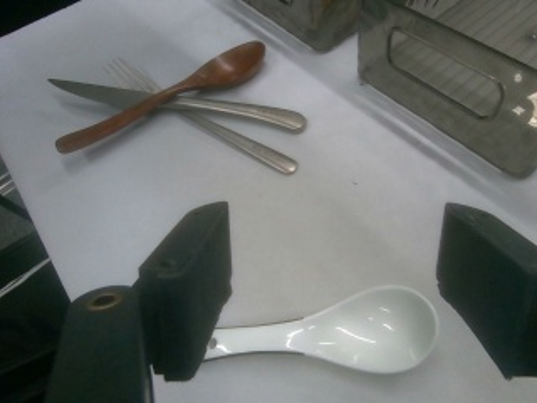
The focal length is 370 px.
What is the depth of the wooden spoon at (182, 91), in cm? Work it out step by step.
Physical size: about 17.8 cm
Endpoints: (63, 152), (264, 51)
Size in pixels = sqrt((264 - 63)^2 + (152 - 51)^2) = 225 px
Distance = focal length * physical size / size in pixels = 370 * 17.8 / 225 = 29.3 cm
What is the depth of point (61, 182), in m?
0.279
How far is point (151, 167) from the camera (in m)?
0.276
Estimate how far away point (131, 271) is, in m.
0.234
